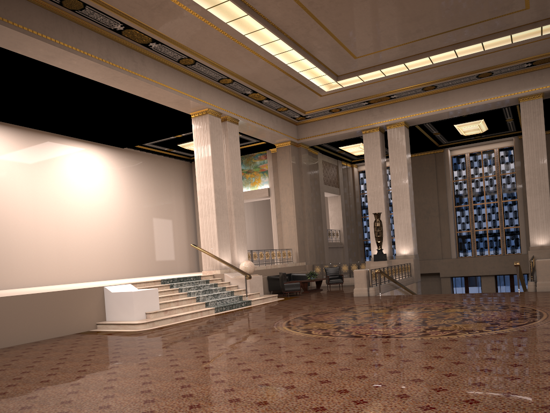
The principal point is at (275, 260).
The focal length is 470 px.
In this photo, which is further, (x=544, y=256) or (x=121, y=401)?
(x=544, y=256)

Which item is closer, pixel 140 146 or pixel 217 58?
pixel 217 58

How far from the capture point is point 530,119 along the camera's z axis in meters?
16.5

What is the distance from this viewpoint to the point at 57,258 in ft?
54.6

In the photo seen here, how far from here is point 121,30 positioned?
462 inches

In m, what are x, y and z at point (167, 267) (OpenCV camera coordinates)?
(-4.88, 0.30, 21.43)

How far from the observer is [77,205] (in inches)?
688

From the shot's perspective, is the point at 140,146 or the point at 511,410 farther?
the point at 140,146

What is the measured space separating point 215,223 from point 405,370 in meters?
11.2

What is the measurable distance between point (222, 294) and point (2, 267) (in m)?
7.19

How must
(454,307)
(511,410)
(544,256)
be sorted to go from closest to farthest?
(511,410) < (454,307) < (544,256)

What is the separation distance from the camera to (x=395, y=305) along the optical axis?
11279 millimetres

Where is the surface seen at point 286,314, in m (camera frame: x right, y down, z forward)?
(0.27, 1.25, 11.08)

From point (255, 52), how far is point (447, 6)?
17.2 feet

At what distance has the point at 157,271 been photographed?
2086cm

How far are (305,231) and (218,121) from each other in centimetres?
693

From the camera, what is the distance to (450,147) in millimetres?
24167

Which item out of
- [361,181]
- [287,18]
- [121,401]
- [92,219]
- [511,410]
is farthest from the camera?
[361,181]

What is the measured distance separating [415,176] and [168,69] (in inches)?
612

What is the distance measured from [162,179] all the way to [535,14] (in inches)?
601

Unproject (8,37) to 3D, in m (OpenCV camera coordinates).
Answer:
(-5.59, -4.69, 9.93)

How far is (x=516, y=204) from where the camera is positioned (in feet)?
76.7

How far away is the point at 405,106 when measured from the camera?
60.6 feet
